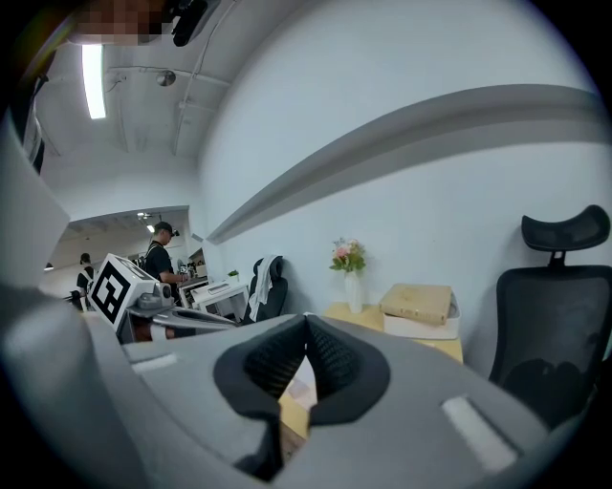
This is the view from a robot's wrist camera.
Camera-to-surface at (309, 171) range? roughly 76.1 cm
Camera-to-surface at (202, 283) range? roughly 276.6 cm
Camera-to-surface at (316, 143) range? roughly 56.3 cm
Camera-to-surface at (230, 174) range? roughly 120.9 cm
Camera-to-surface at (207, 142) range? roughly 178.0 cm
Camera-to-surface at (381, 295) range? roughly 65.1 cm
